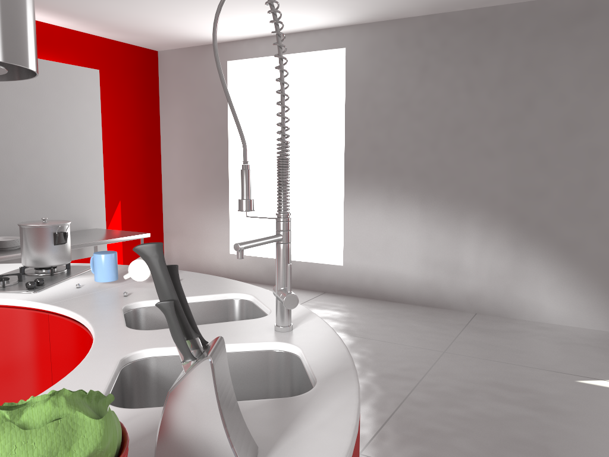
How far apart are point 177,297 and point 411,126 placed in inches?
170

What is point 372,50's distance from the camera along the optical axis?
4.88m

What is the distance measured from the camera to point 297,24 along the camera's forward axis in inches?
195

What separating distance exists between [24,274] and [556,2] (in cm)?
416

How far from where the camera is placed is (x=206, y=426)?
724 mm

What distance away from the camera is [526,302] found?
4452mm

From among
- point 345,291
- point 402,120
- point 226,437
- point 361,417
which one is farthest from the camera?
point 345,291

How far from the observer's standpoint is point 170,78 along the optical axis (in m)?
6.09

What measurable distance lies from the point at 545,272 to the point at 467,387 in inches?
66.8

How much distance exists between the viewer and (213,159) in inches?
233

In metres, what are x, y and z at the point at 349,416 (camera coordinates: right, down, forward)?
(0.08, 0.33, 0.92)

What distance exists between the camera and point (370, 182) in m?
5.02

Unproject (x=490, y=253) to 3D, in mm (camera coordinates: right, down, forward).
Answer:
(1609, 213, 4551)

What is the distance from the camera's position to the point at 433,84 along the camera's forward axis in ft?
15.2

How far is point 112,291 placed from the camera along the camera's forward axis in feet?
5.92

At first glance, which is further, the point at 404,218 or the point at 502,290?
the point at 404,218

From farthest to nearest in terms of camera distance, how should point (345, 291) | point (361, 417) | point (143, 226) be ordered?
point (143, 226) → point (345, 291) → point (361, 417)

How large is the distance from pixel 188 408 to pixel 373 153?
444 centimetres

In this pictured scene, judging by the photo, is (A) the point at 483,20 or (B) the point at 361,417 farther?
(A) the point at 483,20

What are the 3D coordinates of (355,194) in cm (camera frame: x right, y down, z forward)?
(50, -33, 511)

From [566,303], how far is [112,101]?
4803mm

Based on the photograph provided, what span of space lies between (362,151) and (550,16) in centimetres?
188

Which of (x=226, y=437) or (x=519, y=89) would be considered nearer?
(x=226, y=437)
